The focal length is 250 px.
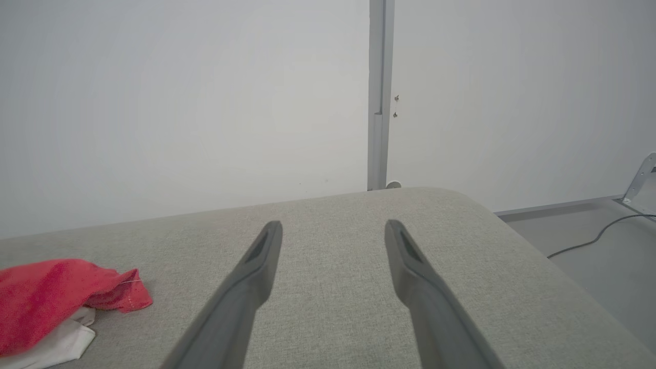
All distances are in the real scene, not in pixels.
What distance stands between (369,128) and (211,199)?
0.40 meters

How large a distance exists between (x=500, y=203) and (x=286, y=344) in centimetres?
82.4

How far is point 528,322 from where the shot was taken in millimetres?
228

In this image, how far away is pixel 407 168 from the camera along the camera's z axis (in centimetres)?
68.7

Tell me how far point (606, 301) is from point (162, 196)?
3.818 ft

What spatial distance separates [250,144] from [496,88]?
0.61m

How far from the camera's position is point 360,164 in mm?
614

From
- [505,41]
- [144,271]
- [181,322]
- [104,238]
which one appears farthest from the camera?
[505,41]

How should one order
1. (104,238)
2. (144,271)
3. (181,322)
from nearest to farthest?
(181,322) → (144,271) → (104,238)

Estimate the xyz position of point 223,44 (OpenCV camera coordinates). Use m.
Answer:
(-0.187, -0.250, 0.450)

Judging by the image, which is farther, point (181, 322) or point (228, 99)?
point (228, 99)

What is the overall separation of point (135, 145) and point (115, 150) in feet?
0.14

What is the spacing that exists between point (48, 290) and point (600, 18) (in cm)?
109.5

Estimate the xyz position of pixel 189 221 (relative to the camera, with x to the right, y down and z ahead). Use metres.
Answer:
(-0.217, 0.059, 0.395)

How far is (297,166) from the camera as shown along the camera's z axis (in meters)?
0.58

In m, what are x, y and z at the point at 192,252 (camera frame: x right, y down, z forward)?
(-0.172, 0.089, 0.321)

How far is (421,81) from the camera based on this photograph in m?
0.58

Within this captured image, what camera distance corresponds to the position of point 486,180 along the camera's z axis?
741 mm

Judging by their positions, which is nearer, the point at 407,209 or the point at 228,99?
the point at 407,209

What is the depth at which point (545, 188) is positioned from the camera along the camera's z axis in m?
0.79

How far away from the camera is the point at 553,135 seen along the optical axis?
70.4cm

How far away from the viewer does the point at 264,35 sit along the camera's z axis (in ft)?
1.50

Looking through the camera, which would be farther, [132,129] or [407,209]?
[132,129]
